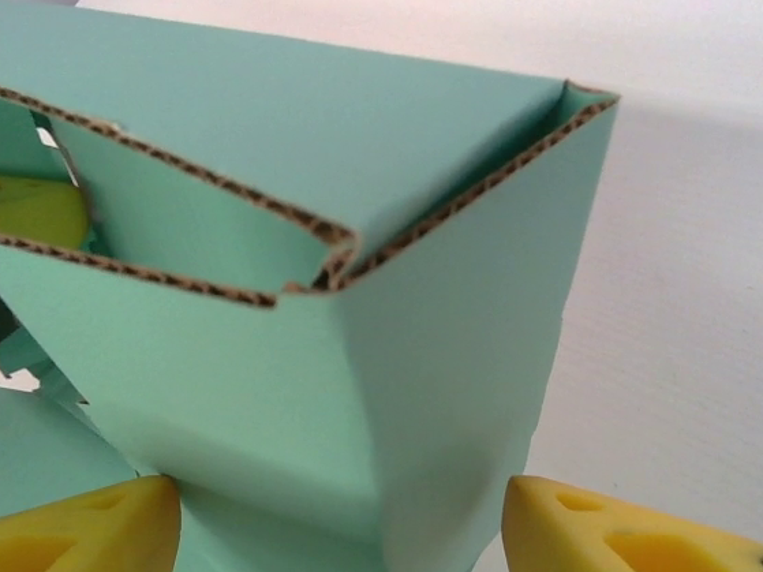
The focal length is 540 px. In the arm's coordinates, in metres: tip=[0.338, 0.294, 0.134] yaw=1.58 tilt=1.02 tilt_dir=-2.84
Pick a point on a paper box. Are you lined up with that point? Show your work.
Paper box: at (314, 328)
Going straight down, the gripper lands at: (347, 497)
Error right in the picture ≈ 0.019 m, ignoring height (the point only appears left of the landing spot because of the viewpoint)
Error up in the picture ≈ 0.008 m
Picture right, in the arm's axes = (cos(yaw), sin(yaw)) = (cos(1.58), sin(1.58)) = (-0.009, 1.000)
Picture up, in the arm's axes = (-sin(yaw), cos(yaw)) = (-1.000, -0.009)
Move = error right · picture right + error up · picture up = 0.019 · (-0.009, 1.000) + 0.008 · (-1.000, -0.009) = (-0.008, 0.019) m
Goal = tip + move = (0.338, 0.294) + (-0.008, 0.019) = (0.330, 0.313) m
Distance to move = √((-0.008)² + 0.019²) = 0.021 m
Lined up (within 0.02 m)? 0.021 ≥ 0.02, so no
